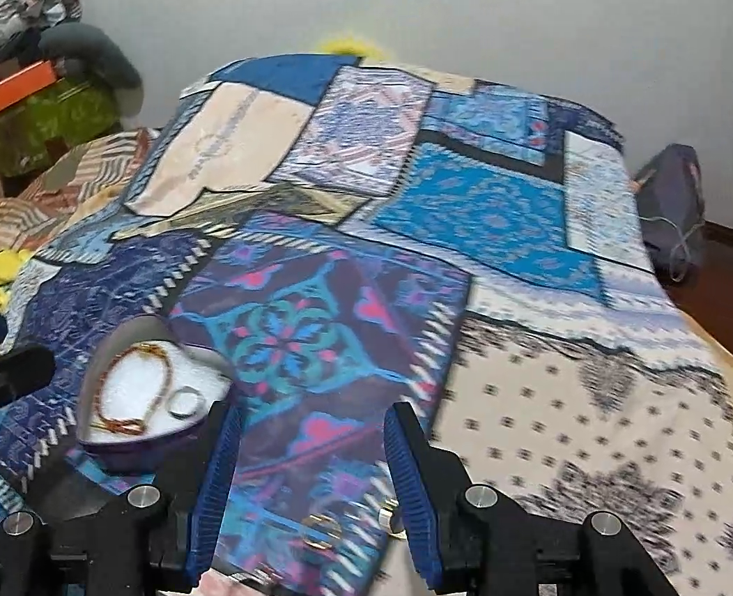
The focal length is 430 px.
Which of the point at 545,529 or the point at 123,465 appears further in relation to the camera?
the point at 123,465

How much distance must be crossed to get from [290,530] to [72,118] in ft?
5.57

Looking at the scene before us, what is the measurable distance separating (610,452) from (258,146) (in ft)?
1.90

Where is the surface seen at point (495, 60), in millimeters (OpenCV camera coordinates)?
(439, -761, 1200)

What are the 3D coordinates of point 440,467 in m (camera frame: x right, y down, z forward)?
(0.017, 0.037, 0.089)

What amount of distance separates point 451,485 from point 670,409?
0.22m

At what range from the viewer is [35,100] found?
1065 millimetres

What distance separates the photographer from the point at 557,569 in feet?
0.21

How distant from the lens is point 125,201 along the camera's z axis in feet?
1.69

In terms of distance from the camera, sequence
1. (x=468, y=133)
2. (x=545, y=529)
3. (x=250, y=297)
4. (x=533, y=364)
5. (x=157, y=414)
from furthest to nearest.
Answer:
(x=468, y=133) → (x=250, y=297) → (x=533, y=364) → (x=157, y=414) → (x=545, y=529)

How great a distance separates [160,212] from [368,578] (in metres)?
0.48

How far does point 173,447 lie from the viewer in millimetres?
203

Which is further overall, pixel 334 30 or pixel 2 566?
pixel 334 30

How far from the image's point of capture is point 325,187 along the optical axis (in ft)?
1.73

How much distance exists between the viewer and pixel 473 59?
3.996ft

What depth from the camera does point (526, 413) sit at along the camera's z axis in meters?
0.24

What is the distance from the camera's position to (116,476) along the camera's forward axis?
205 mm

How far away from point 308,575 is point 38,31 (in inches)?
70.91

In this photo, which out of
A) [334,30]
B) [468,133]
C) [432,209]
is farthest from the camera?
[334,30]

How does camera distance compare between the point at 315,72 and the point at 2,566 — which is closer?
the point at 2,566

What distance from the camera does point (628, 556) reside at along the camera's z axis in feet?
0.19

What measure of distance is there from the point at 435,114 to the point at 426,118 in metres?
0.02

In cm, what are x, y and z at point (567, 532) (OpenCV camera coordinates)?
(4.2, 4.5, 7.0)
